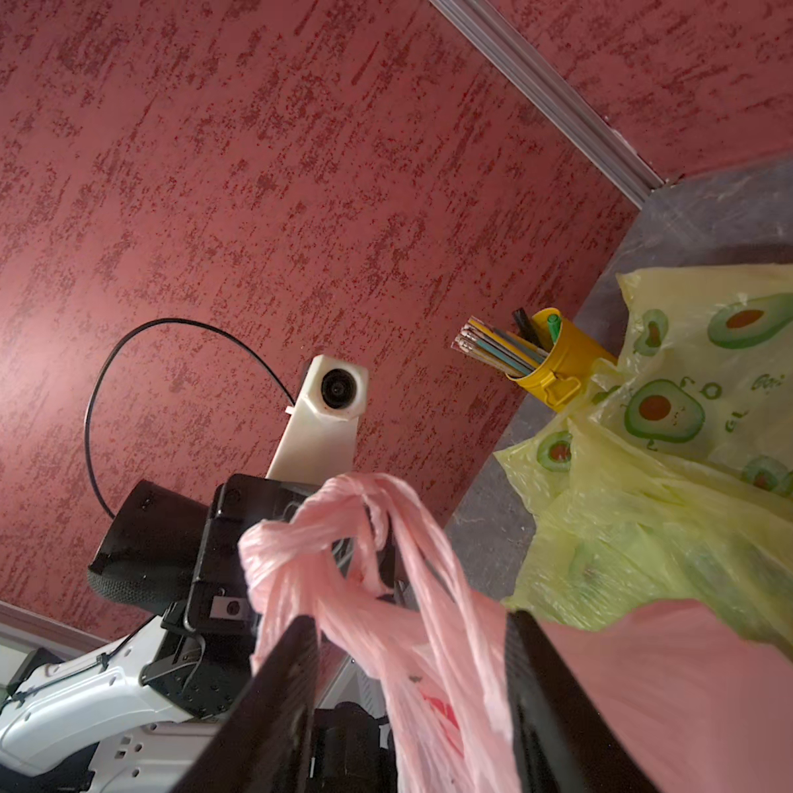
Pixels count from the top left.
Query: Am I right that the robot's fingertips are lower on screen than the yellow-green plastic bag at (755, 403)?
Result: Yes.
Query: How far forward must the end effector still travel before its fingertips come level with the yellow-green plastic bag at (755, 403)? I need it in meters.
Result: 0.256 m.
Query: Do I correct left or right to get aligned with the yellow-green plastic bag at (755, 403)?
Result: Right.
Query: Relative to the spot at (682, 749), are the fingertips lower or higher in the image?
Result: Higher.
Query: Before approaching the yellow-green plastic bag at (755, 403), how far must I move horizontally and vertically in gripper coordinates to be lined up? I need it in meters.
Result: Right: 0.283 m, down: 0.082 m.
